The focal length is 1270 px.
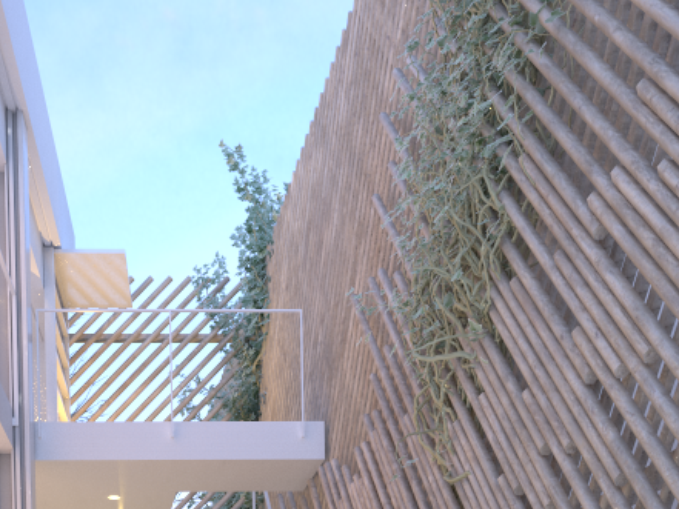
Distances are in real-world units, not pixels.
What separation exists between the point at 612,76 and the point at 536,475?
81 cm

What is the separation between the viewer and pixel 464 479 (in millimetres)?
3675

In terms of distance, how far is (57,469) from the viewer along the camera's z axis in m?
5.75

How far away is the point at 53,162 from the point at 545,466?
4.41 metres

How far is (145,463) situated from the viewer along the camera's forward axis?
571cm

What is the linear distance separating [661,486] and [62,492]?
3845 millimetres

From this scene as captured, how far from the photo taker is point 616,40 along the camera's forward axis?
302 centimetres

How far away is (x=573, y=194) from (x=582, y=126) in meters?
0.25

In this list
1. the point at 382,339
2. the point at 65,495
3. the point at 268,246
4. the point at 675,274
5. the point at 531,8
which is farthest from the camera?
the point at 268,246

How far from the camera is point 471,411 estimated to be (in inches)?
152

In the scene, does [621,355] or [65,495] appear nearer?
[621,355]

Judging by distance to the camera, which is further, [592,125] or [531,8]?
[531,8]

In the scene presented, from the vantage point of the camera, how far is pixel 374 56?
5.45 meters

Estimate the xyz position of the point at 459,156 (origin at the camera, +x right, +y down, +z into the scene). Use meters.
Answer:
(0.30, -0.22, 3.73)

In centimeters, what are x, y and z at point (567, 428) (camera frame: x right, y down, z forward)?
(51, 36, 298)

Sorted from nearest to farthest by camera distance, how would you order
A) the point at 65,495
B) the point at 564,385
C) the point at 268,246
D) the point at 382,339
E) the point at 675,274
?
the point at 675,274 < the point at 564,385 < the point at 382,339 < the point at 65,495 < the point at 268,246

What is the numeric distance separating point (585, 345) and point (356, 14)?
120 inches

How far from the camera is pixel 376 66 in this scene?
17.9 ft

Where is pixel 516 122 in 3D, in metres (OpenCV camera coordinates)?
(0.43, -0.28, 3.59)

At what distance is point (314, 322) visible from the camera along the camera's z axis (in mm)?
6274

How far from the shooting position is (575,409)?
9.70ft

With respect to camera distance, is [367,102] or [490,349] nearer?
[490,349]

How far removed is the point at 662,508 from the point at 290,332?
447 cm
